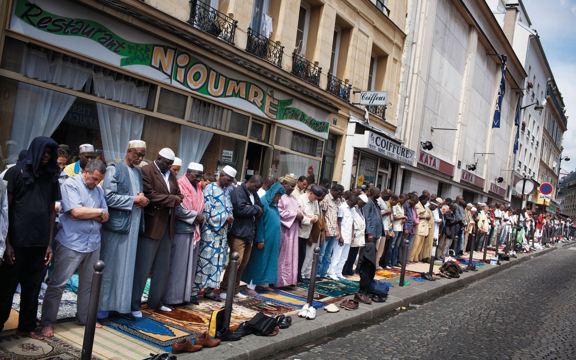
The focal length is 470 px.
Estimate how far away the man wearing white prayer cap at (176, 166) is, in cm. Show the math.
Edges: (176, 157), (176, 178)
True size across the view ≈ 33.9 cm
Size in the image = 178 - 157 = 21 px
Depth = focal length * true size / size in the image = 470 * 33.9 / 21 = 758.7 cm
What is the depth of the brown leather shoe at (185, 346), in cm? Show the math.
Edges: (171, 349), (202, 346)
True size across the view ≈ 30.2 cm
Size in the image = sqrt((202 - 171)^2 + (349 - 346)^2) = 31 px
Depth = focal length * true size / size in the image = 470 * 30.2 / 31 = 457.9 cm
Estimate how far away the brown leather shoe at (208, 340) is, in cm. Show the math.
Edges: (196, 337), (219, 343)
True size across the view ≈ 25.0 cm
Size in the image = sqrt((219 - 196)^2 + (343 - 337)^2) = 24 px
Depth = focal length * true size / size in the image = 470 * 25.0 / 24 = 489.6 cm
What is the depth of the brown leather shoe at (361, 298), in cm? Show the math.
Edges: (354, 296), (372, 301)
True size across the view ≈ 32.2 cm
Size in the image = sqrt((372 - 354)^2 + (301 - 296)^2) = 19 px
Depth = focal length * true size / size in the image = 470 * 32.2 / 19 = 796.5 cm
